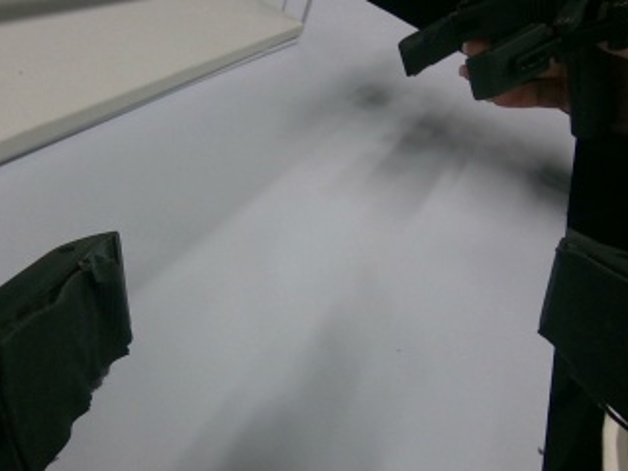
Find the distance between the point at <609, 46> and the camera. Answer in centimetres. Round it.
Looks like 22 cm.

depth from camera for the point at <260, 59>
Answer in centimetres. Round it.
The camera is 32 cm from the point at <260, 59>.

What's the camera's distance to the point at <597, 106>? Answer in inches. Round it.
Depth: 11 in.

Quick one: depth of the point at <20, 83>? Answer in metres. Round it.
I'd estimate 0.19 m.

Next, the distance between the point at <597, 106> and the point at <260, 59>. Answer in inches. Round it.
Somewhere around 9 in.

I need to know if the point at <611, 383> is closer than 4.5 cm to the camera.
No.

